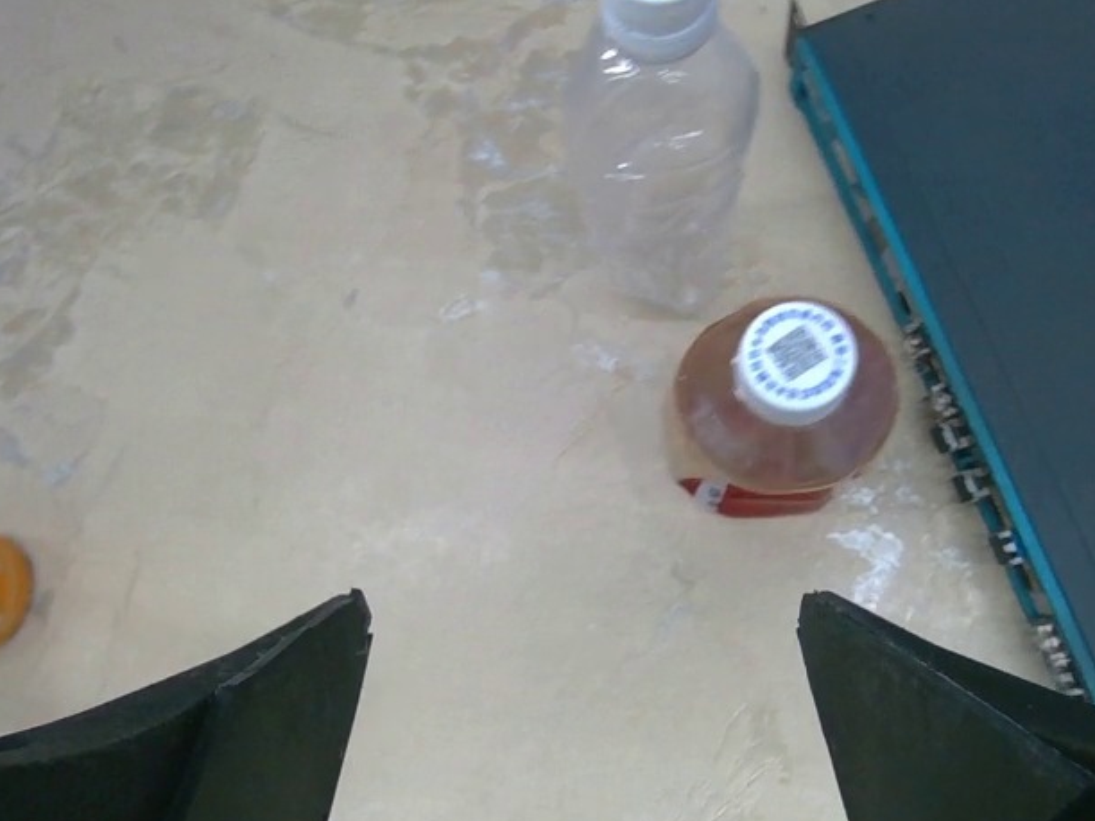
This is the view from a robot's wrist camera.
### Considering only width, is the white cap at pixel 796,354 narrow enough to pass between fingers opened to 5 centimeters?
Yes.

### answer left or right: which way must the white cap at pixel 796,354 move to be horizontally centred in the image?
Left.

